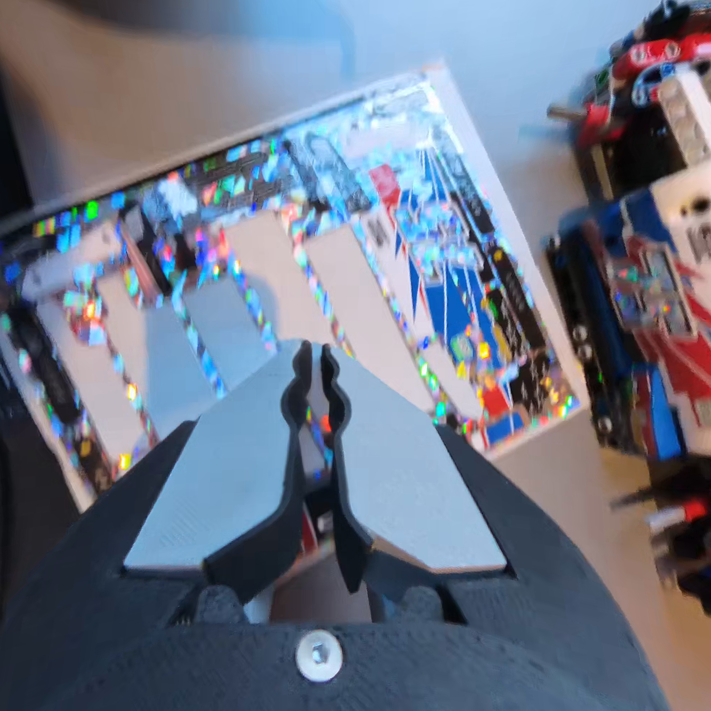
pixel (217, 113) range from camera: 0.16 meters
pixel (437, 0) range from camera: 0.19 meters
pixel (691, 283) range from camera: 0.15 meters
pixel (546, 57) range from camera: 0.20 meters
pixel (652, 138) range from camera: 0.18 meters
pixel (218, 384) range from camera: 0.14 meters
